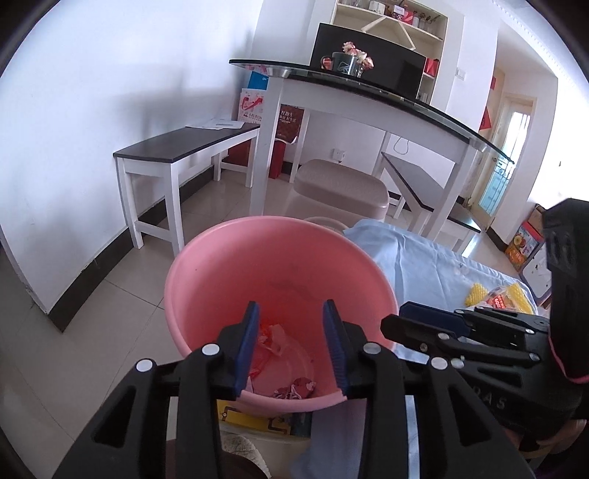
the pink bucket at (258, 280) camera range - 32.3 cm
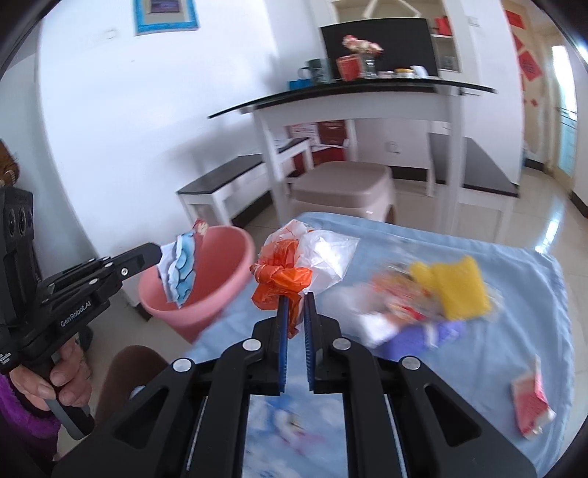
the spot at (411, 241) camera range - 32.8 cm
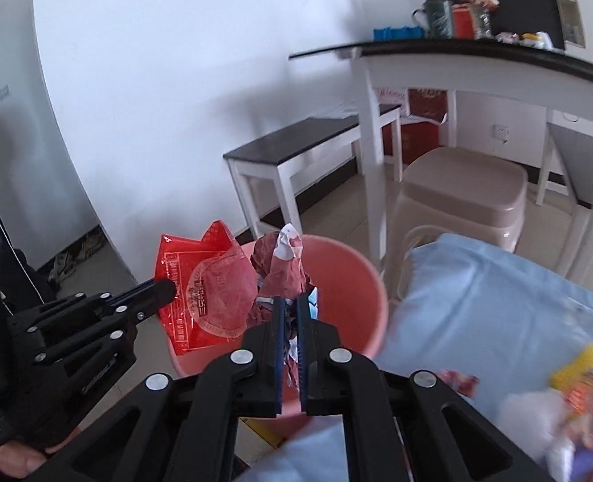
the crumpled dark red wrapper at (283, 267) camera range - 13.5 cm
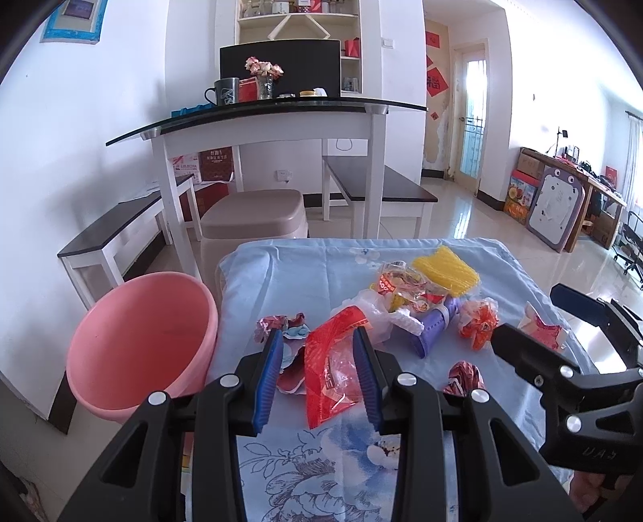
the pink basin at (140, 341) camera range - 31.5 cm
